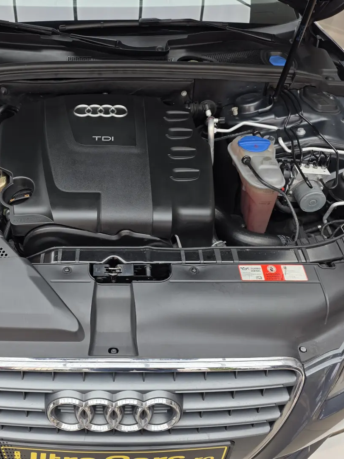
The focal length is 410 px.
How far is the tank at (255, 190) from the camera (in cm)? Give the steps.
Edges: (243, 135), (264, 232)
Real span ~ 29.0 cm
Apparent span = sqrt((264 - 243)**2 + (232 - 135)**2) = 99 px
Depth = focal length * real span / apparent span = 410 * 29.0 / 99 = 120.1 cm
